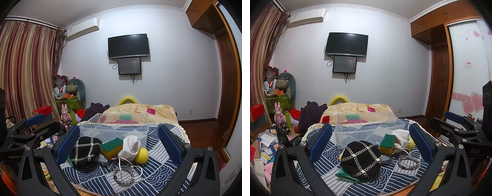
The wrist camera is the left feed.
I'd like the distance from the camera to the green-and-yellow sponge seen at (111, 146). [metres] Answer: 0.228 m
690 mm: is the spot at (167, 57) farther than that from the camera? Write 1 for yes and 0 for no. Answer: 1
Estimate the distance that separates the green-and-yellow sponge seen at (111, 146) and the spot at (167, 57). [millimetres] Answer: 1671 mm
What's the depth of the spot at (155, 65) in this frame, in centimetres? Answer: 144.7 cm
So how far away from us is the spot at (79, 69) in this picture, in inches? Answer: 72.2 in
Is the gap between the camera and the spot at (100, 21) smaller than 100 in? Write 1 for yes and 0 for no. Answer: 1
